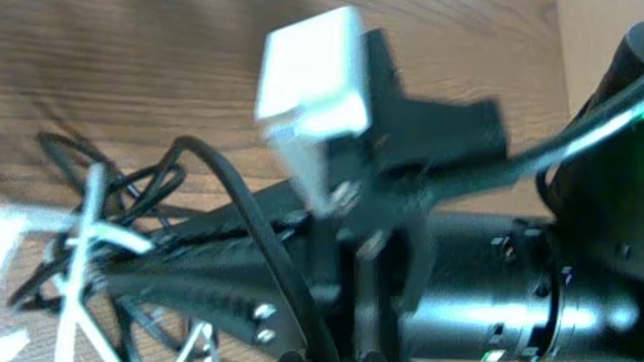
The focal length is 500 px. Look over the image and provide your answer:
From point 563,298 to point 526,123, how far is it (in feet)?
2.133

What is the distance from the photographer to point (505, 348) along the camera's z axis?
16.1 cm

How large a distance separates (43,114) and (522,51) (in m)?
0.675

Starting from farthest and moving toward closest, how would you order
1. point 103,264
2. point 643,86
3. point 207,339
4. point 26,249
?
point 207,339 → point 26,249 → point 103,264 → point 643,86

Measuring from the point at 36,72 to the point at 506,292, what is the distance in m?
0.291

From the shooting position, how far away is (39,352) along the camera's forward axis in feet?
0.943

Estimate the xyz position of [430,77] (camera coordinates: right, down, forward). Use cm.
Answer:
(12.7, -12.0, 58.5)

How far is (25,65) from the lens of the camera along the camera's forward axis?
0.301m

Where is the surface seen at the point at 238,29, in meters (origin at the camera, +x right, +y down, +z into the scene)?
(-0.067, -0.121, 0.408)

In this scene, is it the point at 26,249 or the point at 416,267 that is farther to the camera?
the point at 26,249

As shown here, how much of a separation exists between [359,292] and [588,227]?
0.073m

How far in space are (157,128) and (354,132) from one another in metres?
0.267

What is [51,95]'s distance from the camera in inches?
12.14

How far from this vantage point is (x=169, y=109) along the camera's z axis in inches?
14.15

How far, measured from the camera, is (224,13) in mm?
400

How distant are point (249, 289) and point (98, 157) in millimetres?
205

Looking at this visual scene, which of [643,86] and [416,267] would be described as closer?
[643,86]

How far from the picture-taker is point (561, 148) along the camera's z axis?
12.2 cm

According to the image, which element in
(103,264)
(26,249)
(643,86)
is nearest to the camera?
(643,86)

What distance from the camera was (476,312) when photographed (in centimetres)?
15.9

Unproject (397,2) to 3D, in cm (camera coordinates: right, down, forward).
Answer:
(8.4, -19.7, 55.8)

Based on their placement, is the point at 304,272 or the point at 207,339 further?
the point at 207,339

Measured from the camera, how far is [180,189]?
358 mm
